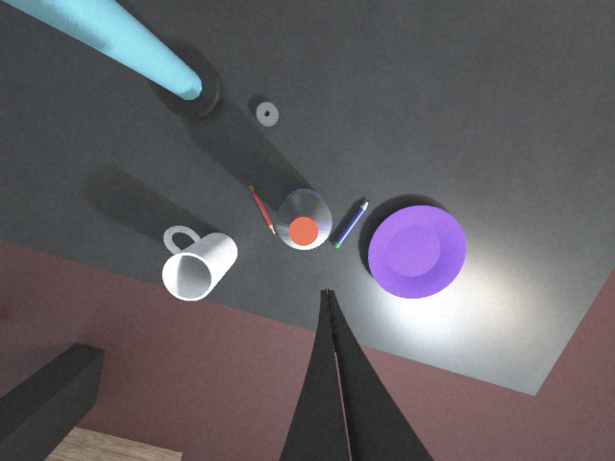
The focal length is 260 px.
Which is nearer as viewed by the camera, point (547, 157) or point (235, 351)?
point (547, 157)

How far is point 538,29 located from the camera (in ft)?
1.22

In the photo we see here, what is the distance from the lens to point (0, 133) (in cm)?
39.7

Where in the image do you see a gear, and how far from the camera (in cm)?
(264, 110), 38.0 cm

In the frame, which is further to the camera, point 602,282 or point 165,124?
point 602,282

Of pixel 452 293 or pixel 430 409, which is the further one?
pixel 430 409

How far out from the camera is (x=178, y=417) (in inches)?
51.00

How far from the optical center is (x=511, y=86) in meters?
0.39

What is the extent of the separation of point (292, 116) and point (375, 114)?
12.8 cm

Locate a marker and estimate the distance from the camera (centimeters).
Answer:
(350,225), 41.9 centimeters

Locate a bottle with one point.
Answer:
(304, 224)

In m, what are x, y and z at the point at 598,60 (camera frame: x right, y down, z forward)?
(0.433, -0.253, 0.381)

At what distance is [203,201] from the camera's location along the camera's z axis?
0.42 meters

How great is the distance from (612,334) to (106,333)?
7.824ft

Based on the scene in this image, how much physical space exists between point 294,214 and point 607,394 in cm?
200.8

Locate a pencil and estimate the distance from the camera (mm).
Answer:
(261, 207), 417 mm

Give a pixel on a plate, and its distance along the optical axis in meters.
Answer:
(417, 252), 0.438 meters

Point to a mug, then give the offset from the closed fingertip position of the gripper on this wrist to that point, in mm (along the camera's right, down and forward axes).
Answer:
[191,270], offset (-190, 23, 245)

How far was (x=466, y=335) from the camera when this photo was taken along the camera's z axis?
478 mm

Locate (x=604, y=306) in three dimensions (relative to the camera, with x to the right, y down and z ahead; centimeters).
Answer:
(137.3, 35.3, 118.1)

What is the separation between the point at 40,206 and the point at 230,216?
0.31 m

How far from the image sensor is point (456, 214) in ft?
1.41

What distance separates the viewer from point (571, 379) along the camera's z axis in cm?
126.5
